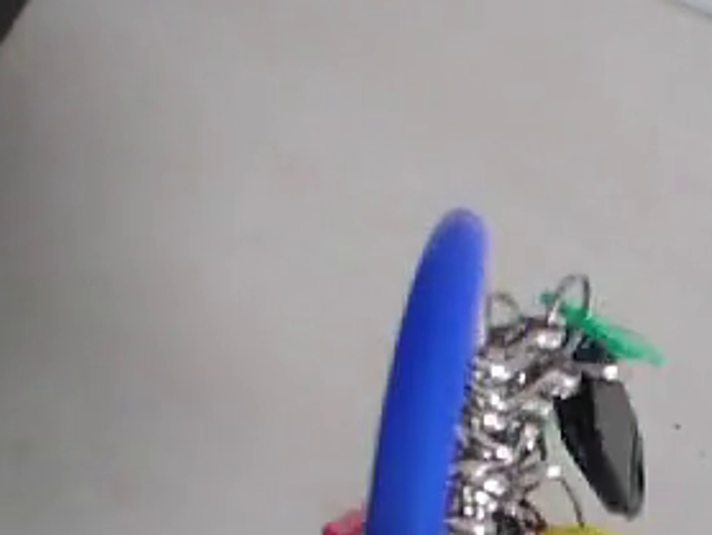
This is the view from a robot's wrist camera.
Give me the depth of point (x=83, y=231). Approx. 33cm
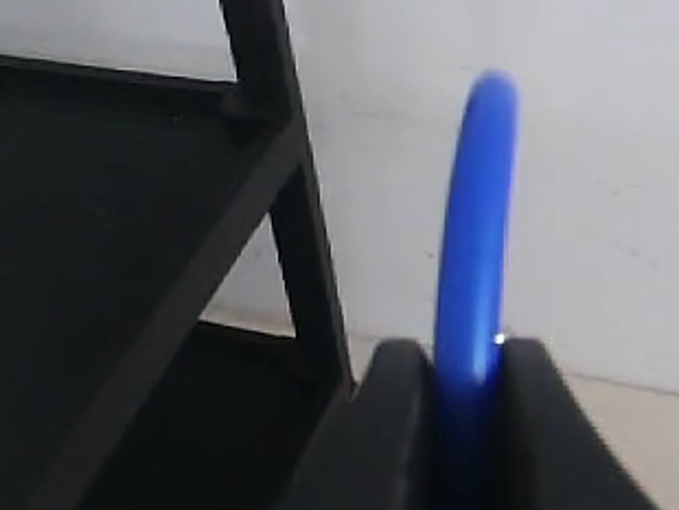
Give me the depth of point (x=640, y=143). Approx. 43cm
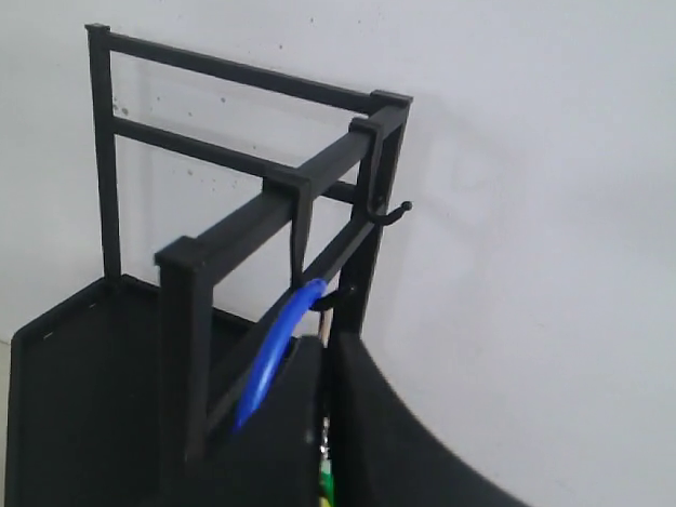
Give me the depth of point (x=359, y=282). Approx. 37cm
